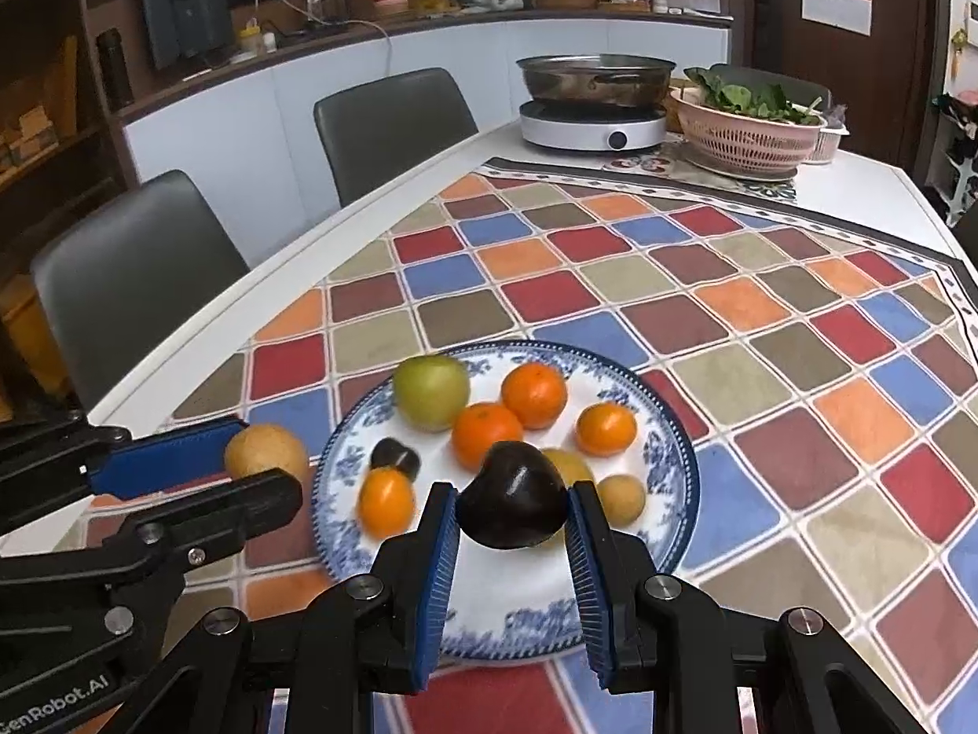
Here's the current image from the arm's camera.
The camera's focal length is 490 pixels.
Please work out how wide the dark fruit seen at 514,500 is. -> The estimated width of the dark fruit seen at 514,500 is 1 inch.
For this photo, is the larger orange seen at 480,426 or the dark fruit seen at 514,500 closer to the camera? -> Looking at the larger orange seen at 480,426 and the dark fruit seen at 514,500, the camera sits closer to the dark fruit.
